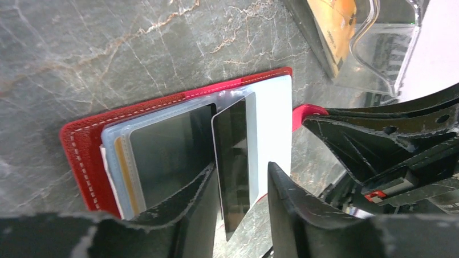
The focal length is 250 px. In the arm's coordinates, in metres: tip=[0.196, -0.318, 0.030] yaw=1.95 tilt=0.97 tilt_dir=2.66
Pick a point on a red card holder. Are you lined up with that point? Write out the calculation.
Red card holder: pixel (81, 131)
Spot straight below the gripper: (233, 164)
Error right in the image ≈ -0.074 m
Error up in the image ≈ 0.036 m
Image right, in the arm's axes = (cos(yaw), sin(yaw)) = (cos(1.95), sin(1.95)) = (-0.370, 0.929)
Image up, in the arm's axes = (-sin(yaw), cos(yaw)) = (-0.929, -0.370)
Move = error right · image right + error up · image up = -0.074 · (-0.370, 0.929) + 0.036 · (-0.929, -0.370) = (-0.006, -0.082) m
Goal = tip + move = (0.196, -0.318) + (-0.006, -0.082) = (0.190, -0.400) m
Length of the move = √((-0.006)² + (-0.082)²) = 0.082 m
Lined up (within 0.02 m)? 0.082 ≥ 0.02, so no
